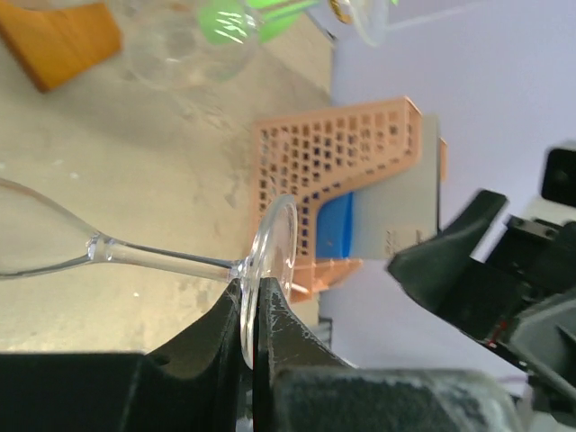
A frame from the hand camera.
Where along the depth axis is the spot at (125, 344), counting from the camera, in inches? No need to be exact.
The camera is 19 inches from the spot at (125, 344).

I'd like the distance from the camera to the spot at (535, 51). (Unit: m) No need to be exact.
It's roughly 0.80 meters from the lens.

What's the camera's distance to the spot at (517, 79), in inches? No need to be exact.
Around 32 inches.

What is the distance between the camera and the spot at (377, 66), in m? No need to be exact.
Maybe 0.99 meters.

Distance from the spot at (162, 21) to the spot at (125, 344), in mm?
~377 millimeters

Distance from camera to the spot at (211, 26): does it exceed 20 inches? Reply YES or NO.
NO

